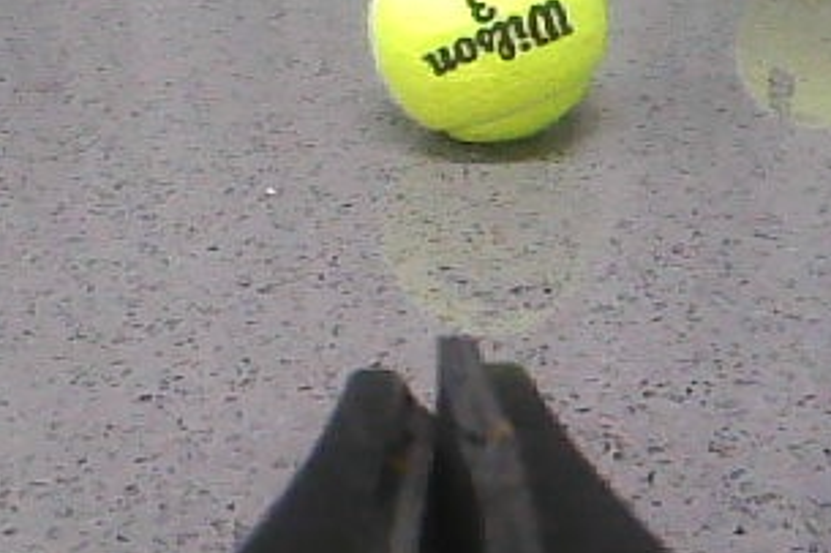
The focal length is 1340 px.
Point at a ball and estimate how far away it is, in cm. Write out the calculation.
Location: (491, 6)
Edge pixels: (369, 23), (606, 23)
Apparent span = 606 − 369 = 237 px
Real span ≈ 6.5 cm
Distance from the camera = focal length × real span / apparent span = 1340 × 6.5 / 237 = 36.8 cm
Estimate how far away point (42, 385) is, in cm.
27.6
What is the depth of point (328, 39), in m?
0.480
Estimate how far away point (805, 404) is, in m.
0.264
